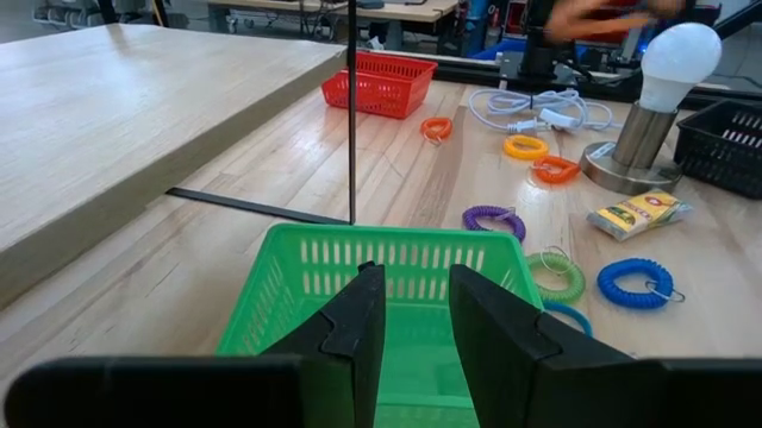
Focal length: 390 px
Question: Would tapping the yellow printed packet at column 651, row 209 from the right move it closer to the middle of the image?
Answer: yes

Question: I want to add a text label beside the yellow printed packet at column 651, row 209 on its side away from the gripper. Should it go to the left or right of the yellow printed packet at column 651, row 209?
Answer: right

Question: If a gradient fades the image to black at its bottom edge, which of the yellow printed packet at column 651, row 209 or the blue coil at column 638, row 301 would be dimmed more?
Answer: the blue coil

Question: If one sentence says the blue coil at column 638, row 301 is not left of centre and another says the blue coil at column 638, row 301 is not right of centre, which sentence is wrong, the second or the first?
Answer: the second

